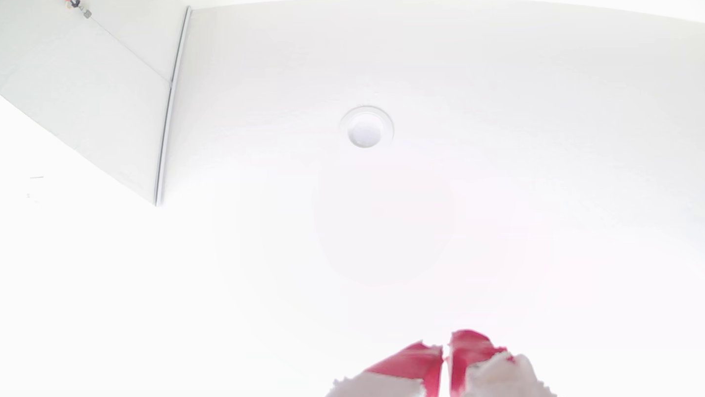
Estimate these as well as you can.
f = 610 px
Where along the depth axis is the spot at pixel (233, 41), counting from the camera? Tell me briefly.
Looks like 53.3 cm.
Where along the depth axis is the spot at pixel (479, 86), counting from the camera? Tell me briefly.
Looks like 50.4 cm.
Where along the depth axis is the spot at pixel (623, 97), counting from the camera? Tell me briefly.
Looks like 49.4 cm.
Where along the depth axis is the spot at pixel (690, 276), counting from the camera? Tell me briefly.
Looks like 44.6 cm.
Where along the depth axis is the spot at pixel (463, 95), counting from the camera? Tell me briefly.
Looks like 50.2 cm.
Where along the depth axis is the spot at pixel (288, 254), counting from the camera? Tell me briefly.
Looks like 47.5 cm.
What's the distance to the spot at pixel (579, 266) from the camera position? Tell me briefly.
The camera is 45.5 cm from the spot at pixel (579, 266).
